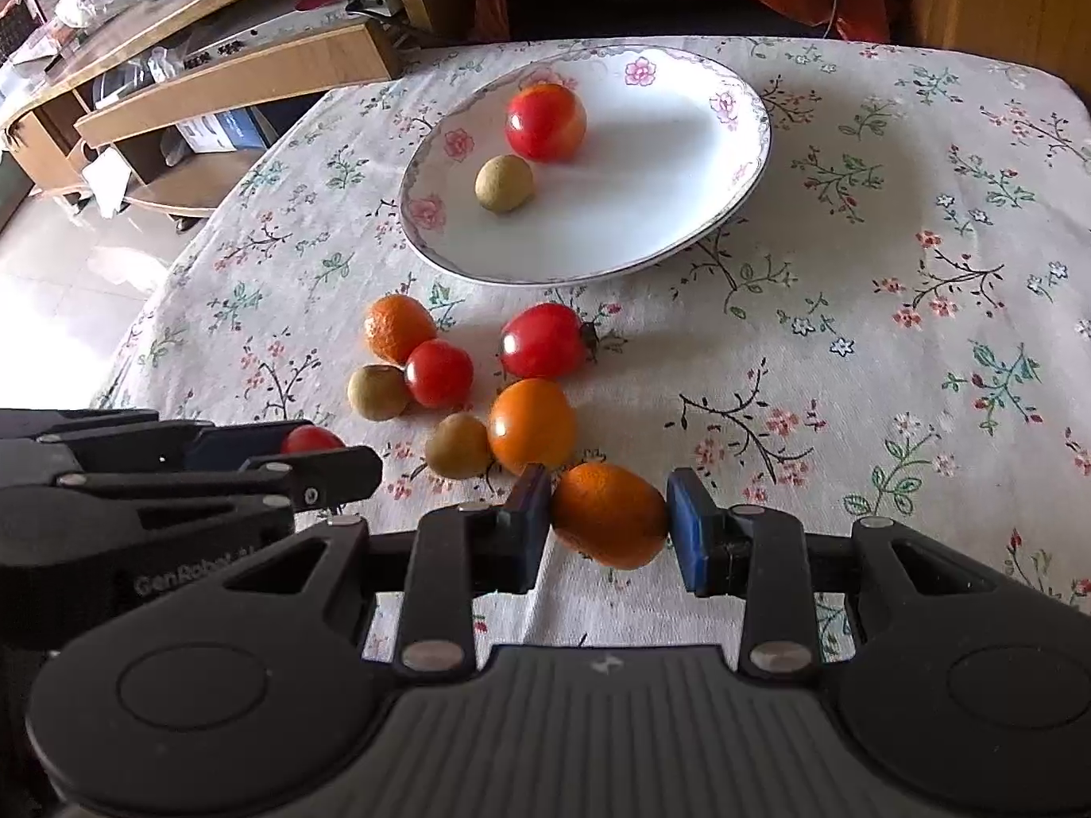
**Tell me the width of the red tomato near x=439, y=370 in the real world. Give it in centimeters. No need to be exact. Say it as you would aloud.**
three centimetres

**Could you tell me whether the small tan round fruit near x=505, y=180 would fit into a gap 5 centimetres wide? Reply YES or NO.**
YES

**The red apple width? Give it in centimeters. No need to be exact. Say it as you would aloud.**
four centimetres

**How far away from the viewer does the small orange near x=607, y=513 sit? Give it in centimeters. No need to be exact. Say it as you would aloud.**
thirteen centimetres

